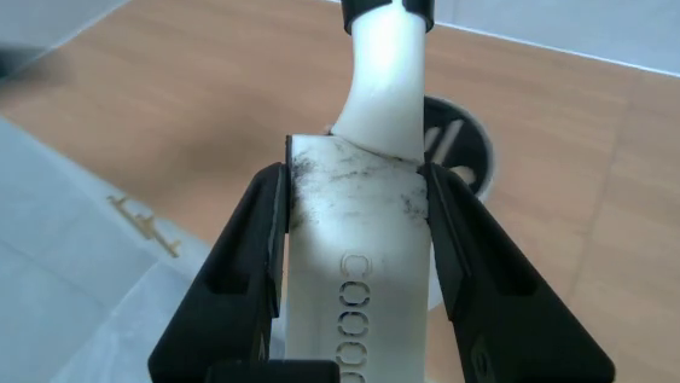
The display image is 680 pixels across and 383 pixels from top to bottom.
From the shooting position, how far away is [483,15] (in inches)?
28.29

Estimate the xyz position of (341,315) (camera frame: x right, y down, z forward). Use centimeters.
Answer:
(0.0, 4.2, 13.3)

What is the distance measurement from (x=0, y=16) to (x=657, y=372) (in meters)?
1.214

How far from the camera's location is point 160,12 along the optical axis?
96.8 cm

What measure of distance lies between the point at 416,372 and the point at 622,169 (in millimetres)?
578

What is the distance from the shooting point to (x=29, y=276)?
1036 millimetres

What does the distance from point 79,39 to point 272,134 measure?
637 mm

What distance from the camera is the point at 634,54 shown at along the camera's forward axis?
635mm

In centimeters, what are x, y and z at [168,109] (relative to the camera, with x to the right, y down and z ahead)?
(-34.5, -16.5, 77.6)

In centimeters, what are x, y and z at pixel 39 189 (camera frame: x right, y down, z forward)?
(-76.5, -0.6, 96.8)

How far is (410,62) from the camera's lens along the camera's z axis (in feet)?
0.480

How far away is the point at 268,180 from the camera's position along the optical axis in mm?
128

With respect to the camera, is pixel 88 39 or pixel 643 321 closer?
pixel 643 321

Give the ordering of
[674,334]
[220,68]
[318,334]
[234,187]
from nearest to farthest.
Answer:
[318,334]
[674,334]
[234,187]
[220,68]

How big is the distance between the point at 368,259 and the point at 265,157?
1.770ft

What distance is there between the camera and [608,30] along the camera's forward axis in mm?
631

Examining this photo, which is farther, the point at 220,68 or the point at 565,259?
the point at 220,68

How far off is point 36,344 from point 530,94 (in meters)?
1.455

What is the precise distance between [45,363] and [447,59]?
1437 mm

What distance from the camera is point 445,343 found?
43.6cm

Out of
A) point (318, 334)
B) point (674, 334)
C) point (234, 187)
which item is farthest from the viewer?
point (234, 187)

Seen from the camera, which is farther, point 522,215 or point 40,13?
point 40,13

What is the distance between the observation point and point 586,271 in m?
0.480
